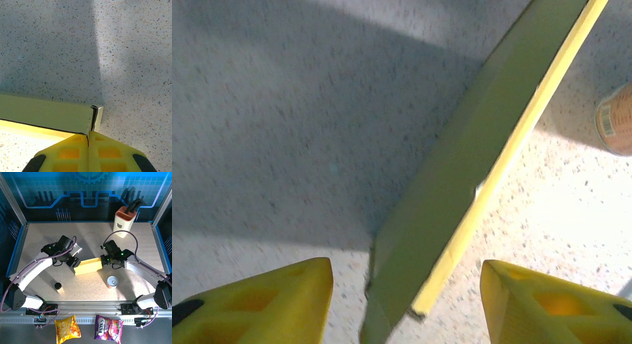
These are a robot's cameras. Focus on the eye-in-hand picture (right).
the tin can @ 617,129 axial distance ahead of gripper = 7.1 in
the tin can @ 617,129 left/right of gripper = Right
